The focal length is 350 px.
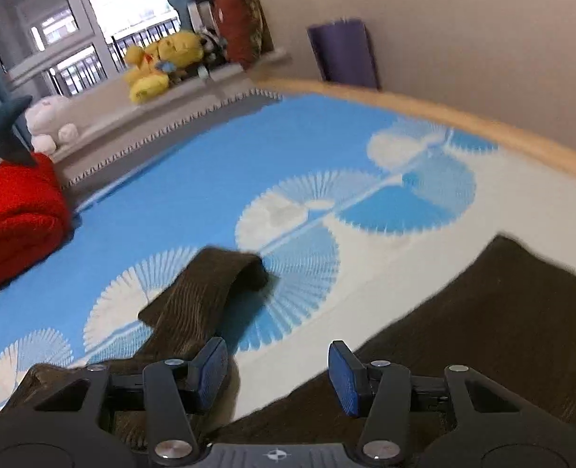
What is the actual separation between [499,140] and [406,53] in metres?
0.808

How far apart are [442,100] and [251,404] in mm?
1238

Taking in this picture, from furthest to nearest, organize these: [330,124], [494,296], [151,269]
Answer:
[330,124] > [151,269] > [494,296]

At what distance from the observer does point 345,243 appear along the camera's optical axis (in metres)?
0.530

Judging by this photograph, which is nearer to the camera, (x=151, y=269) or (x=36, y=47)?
(x=151, y=269)

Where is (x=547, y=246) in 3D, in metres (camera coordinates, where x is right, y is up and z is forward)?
(0.364, -0.008, 0.402)

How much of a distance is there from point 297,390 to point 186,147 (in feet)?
3.169

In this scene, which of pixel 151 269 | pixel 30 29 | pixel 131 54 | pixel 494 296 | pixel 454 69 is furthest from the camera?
pixel 30 29

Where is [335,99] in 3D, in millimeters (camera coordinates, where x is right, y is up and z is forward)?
(144, 415, 1034)

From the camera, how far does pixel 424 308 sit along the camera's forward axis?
0.379 meters

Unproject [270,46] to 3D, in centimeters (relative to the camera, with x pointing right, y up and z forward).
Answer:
(-7.8, 87.0, 148.7)

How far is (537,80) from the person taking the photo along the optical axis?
2.535 feet

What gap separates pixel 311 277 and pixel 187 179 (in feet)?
1.787

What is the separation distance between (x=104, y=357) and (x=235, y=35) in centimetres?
141.5

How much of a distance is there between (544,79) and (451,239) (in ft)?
2.404

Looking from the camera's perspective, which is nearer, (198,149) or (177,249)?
(177,249)

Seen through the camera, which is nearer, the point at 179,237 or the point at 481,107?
the point at 179,237

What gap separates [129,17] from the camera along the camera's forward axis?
189.3 cm

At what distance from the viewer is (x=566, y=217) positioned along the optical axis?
1.403 feet

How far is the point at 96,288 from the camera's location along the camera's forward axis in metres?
0.626

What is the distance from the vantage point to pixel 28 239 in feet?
2.520

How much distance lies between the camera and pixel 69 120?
1266 millimetres

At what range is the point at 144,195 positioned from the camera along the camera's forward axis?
912mm
